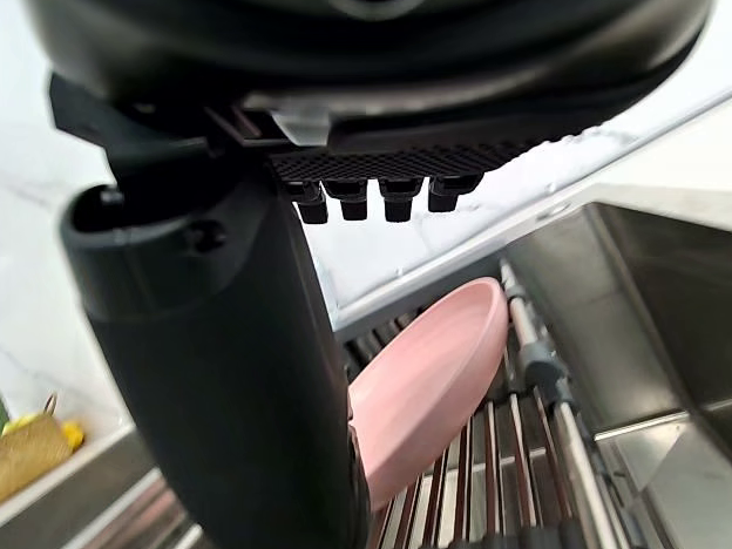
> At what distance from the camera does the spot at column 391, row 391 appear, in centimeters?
27 cm
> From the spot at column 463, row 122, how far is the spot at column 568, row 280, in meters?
0.27 m
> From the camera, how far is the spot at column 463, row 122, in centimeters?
6 cm
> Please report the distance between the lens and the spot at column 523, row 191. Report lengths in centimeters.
42 cm
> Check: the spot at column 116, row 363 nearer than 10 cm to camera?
yep
